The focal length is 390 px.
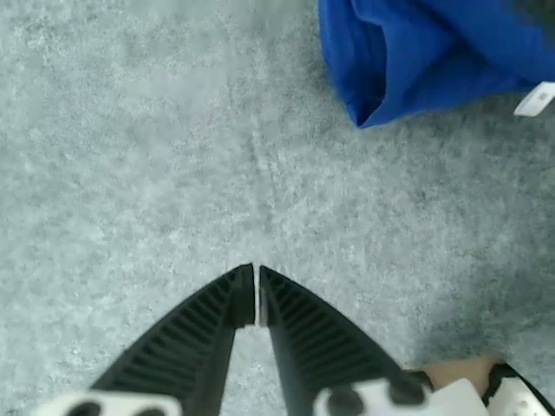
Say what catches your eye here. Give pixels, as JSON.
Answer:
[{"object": "blue shirt", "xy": [416, 61]}, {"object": "white label", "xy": [533, 99]}]

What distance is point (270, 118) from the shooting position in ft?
0.707

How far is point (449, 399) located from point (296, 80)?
21.4 centimetres

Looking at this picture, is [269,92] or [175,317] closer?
[175,317]

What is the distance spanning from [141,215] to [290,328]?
6.51 inches

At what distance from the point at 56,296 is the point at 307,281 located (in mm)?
167

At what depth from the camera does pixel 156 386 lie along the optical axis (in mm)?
80

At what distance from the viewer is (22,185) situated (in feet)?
0.800

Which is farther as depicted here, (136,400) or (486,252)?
(486,252)

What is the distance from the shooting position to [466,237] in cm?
21.9

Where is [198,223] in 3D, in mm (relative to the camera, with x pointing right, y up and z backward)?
(-47, -9, -235)

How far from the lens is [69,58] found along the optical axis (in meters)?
0.220

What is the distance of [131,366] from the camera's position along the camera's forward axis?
3.36 inches

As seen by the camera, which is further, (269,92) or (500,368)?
(500,368)

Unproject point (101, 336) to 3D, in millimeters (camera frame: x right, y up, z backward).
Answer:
(-117, -86, -265)

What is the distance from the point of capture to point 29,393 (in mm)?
284

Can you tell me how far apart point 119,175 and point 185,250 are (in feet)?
0.196

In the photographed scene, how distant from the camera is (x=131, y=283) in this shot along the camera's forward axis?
0.826 feet
